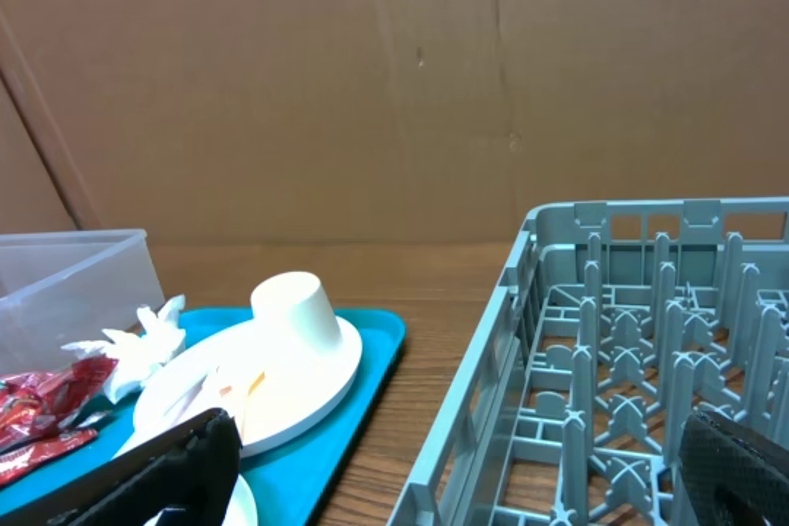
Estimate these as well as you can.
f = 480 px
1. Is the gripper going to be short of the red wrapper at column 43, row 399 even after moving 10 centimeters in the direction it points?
Yes.
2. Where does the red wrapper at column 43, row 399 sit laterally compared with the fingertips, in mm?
Approximately 335 millimeters to the left.
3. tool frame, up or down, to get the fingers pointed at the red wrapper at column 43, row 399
You'd move down.
